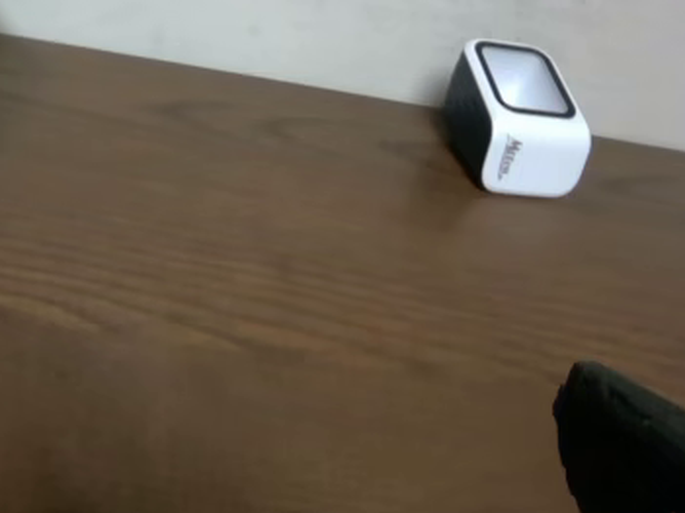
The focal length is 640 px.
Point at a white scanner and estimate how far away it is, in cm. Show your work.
Position in the image: (520, 118)
Edge pixels: (444, 103), (590, 139)
Span in pixels = sqrt((590 - 444)^2 + (139 - 103)^2) = 150 px
True span ≈ 12.0 cm
Distance from the camera = focal length * true span / span in pixels = 640 * 12.0 / 150 = 51.2 cm
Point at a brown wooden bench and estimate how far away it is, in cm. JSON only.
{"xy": [201, 274], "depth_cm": 36.4}
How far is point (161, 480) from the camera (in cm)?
25.6
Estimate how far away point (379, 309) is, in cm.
36.6
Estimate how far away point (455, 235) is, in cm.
44.5
